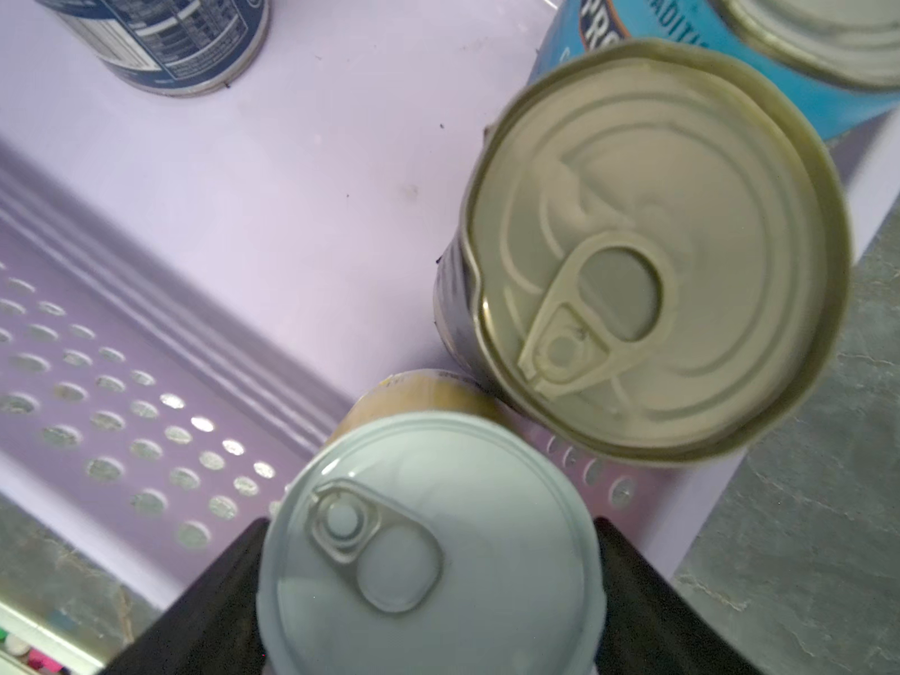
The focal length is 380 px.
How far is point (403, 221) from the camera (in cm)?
17.3
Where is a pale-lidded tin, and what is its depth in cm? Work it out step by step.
Position in the image: (427, 525)
Edges: (266, 533), (596, 533)
Size in the image = 596 - 266 = 330 px
Real size ≈ 6.6 cm
Distance = focal length * real size / size in the image = 380 * 6.6 / 330 = 7.6 cm
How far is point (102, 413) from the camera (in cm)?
11.1
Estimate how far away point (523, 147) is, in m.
0.068
